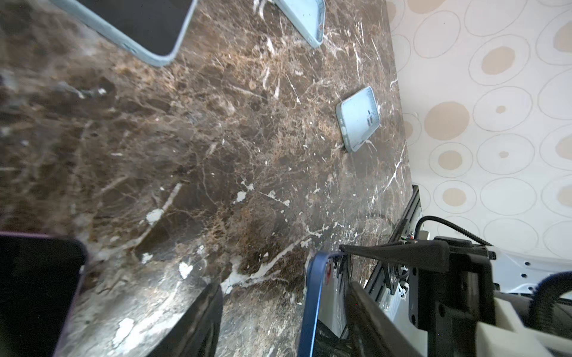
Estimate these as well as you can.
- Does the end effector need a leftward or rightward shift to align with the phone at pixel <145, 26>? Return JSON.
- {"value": "left"}
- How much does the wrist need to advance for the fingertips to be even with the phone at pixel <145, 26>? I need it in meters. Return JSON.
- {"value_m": 0.083}
